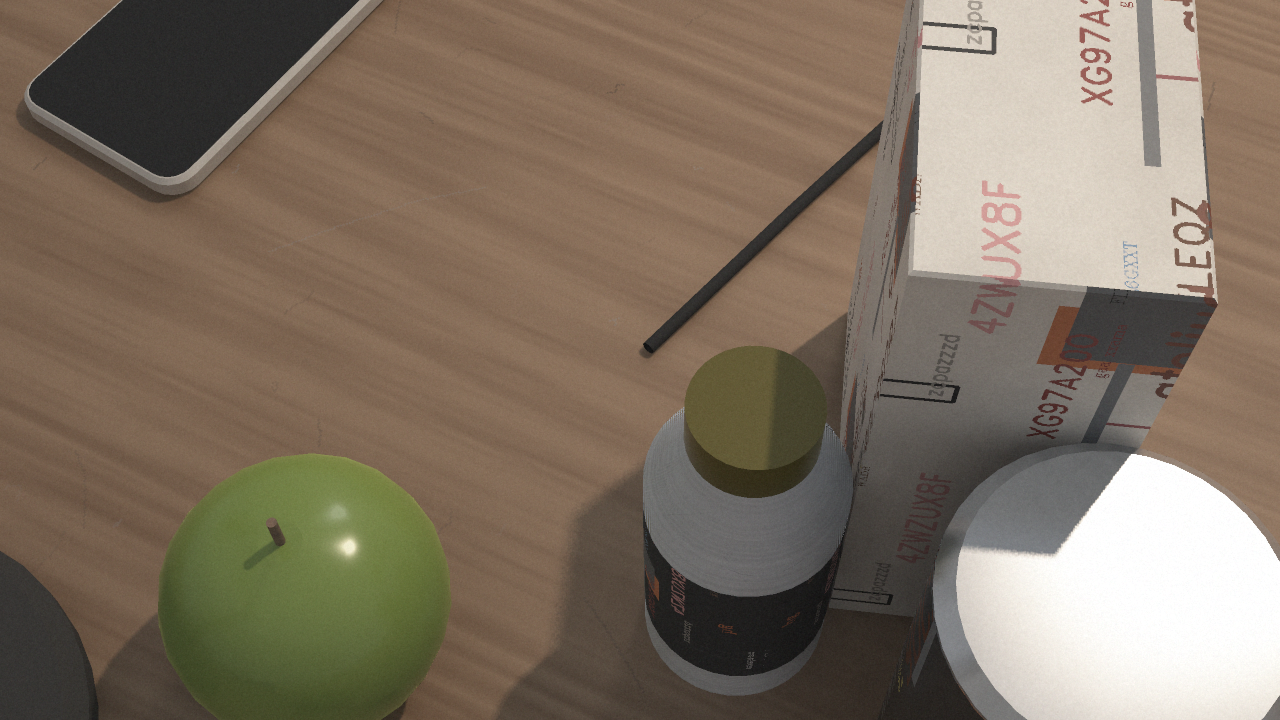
What is the distance between the camera and the bottle @ (743,523)? A rough figure will do.
35 cm
Where along the depth axis is the point at (594,106), counting from the camera? A rough figure will do.
53 cm
i need the depth for the box @ (1017,260)
A rough figure will do.
30 cm
does the point at (1075,496) exceed 50 cm in distance from the camera
no
Between the point at (766,652) and the point at (1256,211), which is at greater depth?
the point at (1256,211)
